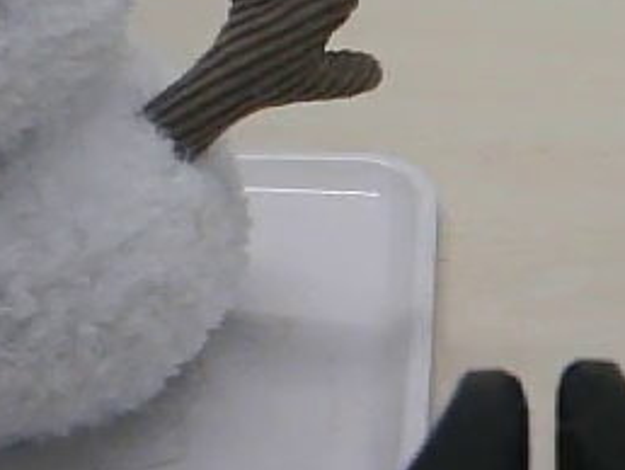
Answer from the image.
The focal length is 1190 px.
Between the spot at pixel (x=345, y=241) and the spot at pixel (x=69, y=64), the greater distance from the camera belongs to the spot at pixel (x=345, y=241).
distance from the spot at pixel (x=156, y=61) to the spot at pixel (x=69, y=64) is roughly 47mm
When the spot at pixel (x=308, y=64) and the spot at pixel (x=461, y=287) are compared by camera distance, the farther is the spot at pixel (x=461, y=287).
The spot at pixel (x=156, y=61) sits 328mm from the camera.
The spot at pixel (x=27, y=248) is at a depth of 295mm.
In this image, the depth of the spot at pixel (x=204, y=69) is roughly 308mm.
